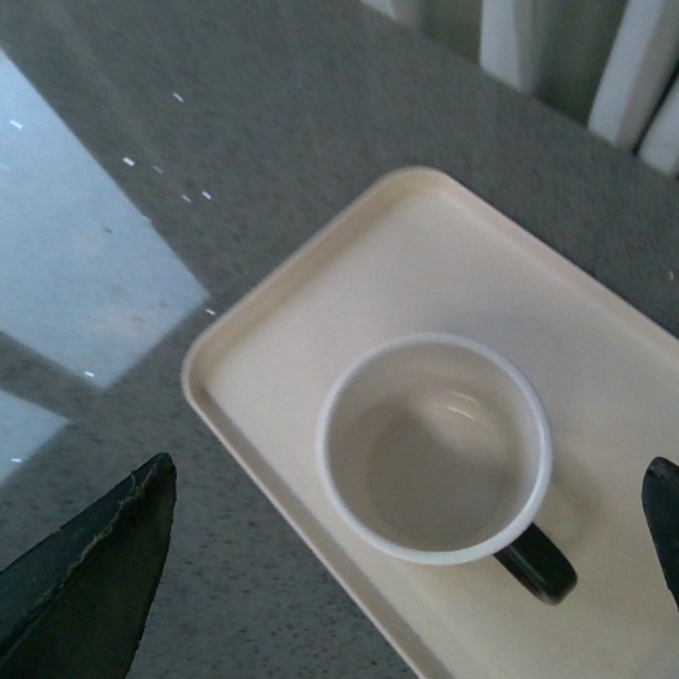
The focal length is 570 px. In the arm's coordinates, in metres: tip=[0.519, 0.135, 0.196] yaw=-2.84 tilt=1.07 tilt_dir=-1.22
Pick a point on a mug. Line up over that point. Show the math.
Mug: at (434, 442)
Spot straight below the gripper: (405, 617)
Gap right in the picture: about 0.020 m
Gap up in the picture: about 0.098 m
Picture right, in the arm's axes = (cos(yaw), sin(yaw)) = (cos(-2.84), sin(-2.84)) = (-0.955, -0.297)
Picture up, in the arm's axes = (-sin(yaw), cos(yaw)) = (0.297, -0.955)
Move = gap right * picture right + gap up * picture up = 0.020 * (-0.955, -0.297) + 0.098 * (0.297, -0.955) = (0.010, -0.100) m
Target = tip + move = (0.519, 0.135) + (0.010, -0.100) = (0.529, 0.035) m
Distance to move = sqrt(0.010^2 + (-0.100)^2) = 0.100 m
Already lined up (within 0.02 m)? 0.100 >= 0.02, so no
